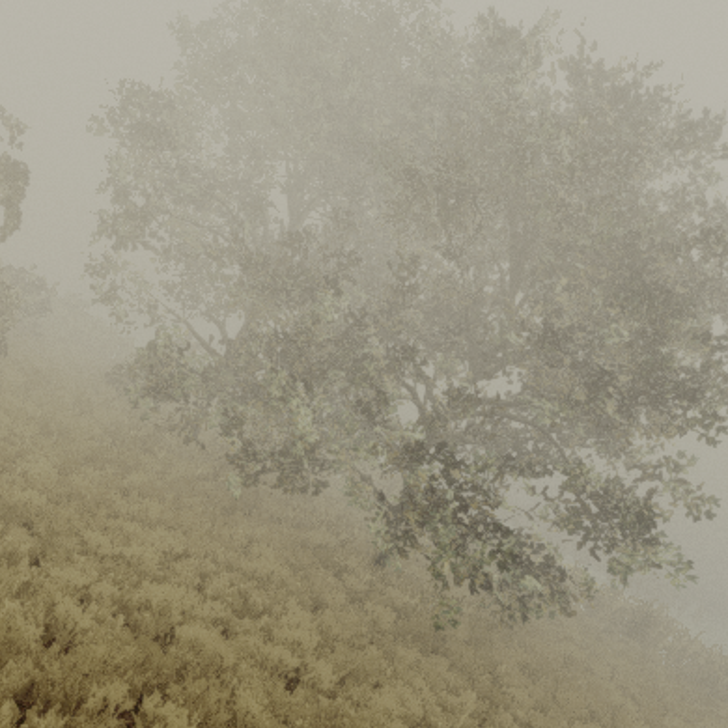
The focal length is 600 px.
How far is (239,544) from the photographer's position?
37.7 feet

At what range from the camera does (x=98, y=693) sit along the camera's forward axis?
5145mm

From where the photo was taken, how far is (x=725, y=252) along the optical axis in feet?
35.3

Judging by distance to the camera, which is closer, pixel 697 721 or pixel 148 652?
pixel 148 652

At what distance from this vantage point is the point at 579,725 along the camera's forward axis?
10897 mm

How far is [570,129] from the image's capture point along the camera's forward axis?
10488 millimetres

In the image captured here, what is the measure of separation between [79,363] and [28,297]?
10.9 ft

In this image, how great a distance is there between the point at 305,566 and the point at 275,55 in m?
13.7

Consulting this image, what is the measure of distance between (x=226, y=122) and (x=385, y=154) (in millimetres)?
9830

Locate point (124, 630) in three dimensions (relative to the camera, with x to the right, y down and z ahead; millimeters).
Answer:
(-2903, 3206, 6788)

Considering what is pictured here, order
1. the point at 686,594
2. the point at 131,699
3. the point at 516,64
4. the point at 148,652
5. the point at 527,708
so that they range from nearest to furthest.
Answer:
1. the point at 131,699
2. the point at 148,652
3. the point at 527,708
4. the point at 516,64
5. the point at 686,594

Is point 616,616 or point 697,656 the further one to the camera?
point 616,616

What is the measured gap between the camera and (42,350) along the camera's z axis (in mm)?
21250

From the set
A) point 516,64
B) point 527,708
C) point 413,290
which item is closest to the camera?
point 527,708

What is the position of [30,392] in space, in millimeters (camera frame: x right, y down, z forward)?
(-8940, 777, 14919)

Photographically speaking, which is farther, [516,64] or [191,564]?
[516,64]

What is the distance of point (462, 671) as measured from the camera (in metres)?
11.4

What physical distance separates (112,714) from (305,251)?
11.4m

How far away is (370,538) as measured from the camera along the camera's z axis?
54.5 ft

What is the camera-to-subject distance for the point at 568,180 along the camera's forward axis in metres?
11.4

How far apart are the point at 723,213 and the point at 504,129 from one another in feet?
16.1

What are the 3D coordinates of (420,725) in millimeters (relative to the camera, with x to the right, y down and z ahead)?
(790, 5362, 8900)

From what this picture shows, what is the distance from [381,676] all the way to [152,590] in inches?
144
